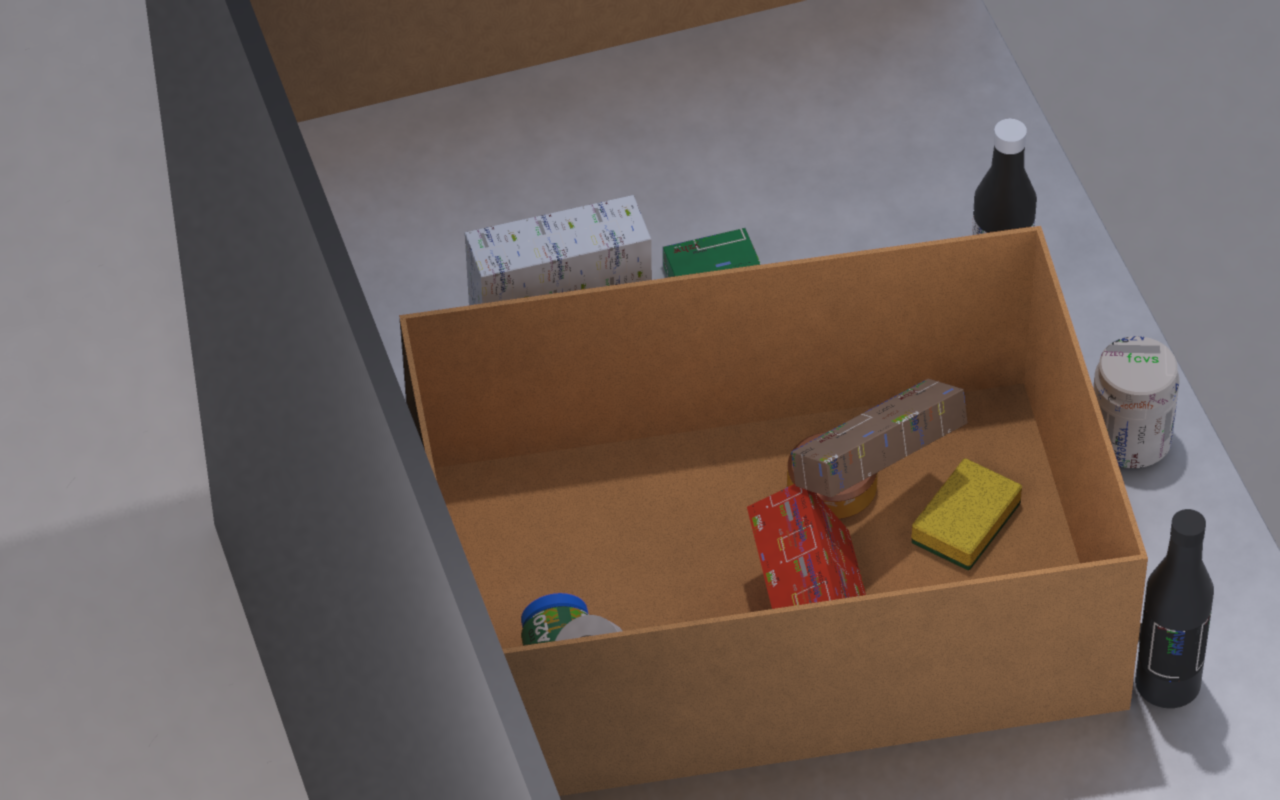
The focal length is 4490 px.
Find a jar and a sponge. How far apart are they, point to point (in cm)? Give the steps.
Jar: pixel (1138, 398), depth ≈ 416.8 cm
Sponge: pixel (966, 514), depth ≈ 417.4 cm
Offset across the image ≈ 19.2 cm
Depth offset = 417.4 - 416.8 = 0.6 cm
Total distance = √(offset across the image² + depth offset²) = √(19.2² + 0.6²) = 19.2 cm
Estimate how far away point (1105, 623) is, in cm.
395.7
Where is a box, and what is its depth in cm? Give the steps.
Location: (879, 438)
Edge pixels: (865, 412), (893, 463)
Size in the image = √((893 - 865)² + (463 - 412)²) = 58 px
True size ≈ 5.5 cm
Depth = focal length · true size / size in the image = 4490 · 5.5 / 58 = 425.8 cm
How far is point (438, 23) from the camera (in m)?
4.51
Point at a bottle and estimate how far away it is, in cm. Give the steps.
Location: (1176, 618)
Edge pixels: (1144, 604), (1210, 612)
Size in the image = √((1210 - 1144)² + (612 - 604)²) = 66 px
True size ≈ 5.9 cm
Depth = focal length · true size / size in the image = 4490 · 5.9 / 66 = 401.4 cm
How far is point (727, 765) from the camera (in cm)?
401.8
